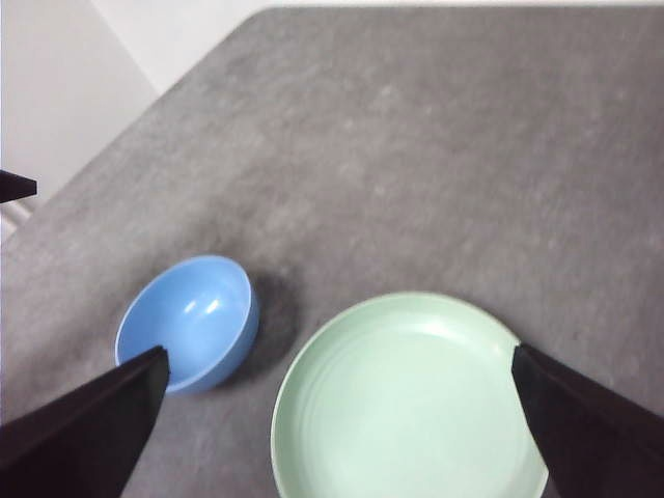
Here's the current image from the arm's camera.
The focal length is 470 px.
If the bowl at pixel [193, 320] slid sideways at a constant speed, which way, right or left, would get it out of the photo later?
1. left 2. right
2
Is the pixel column number of the bowl at pixel [193, 320] lower than that of the image's centre column?
1. no 2. yes
2
